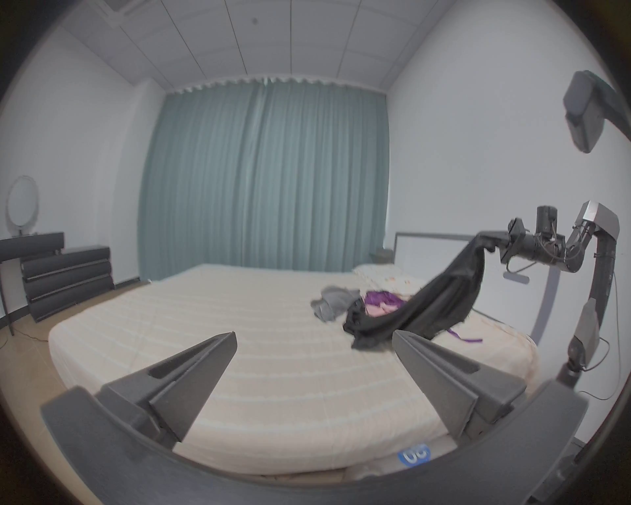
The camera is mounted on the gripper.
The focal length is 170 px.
* **camera depth of the spot at (x=306, y=231):** 1.92 metres.
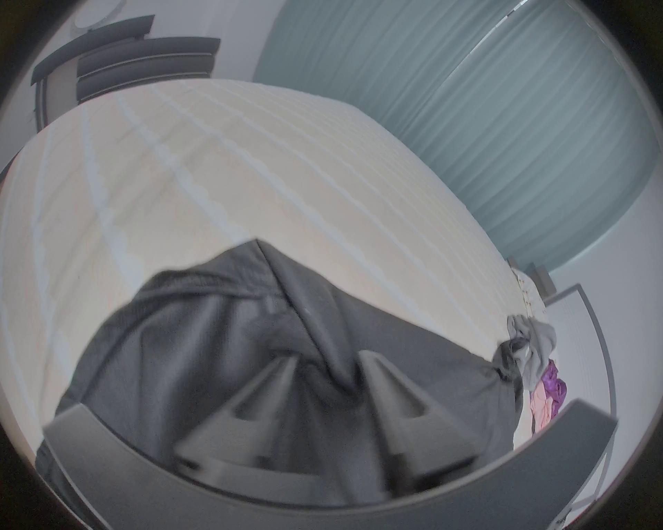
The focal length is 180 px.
* **camera depth of the spot at (x=381, y=137):** 0.62 metres.
